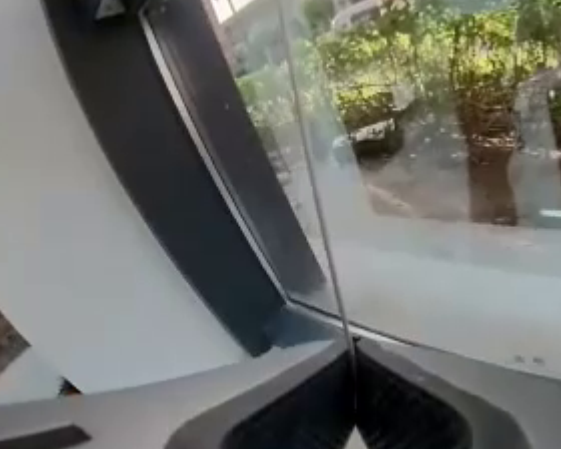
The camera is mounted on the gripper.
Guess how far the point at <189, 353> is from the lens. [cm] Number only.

55

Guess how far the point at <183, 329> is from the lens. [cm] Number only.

54

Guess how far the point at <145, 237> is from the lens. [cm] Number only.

48

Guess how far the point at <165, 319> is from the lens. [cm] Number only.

52

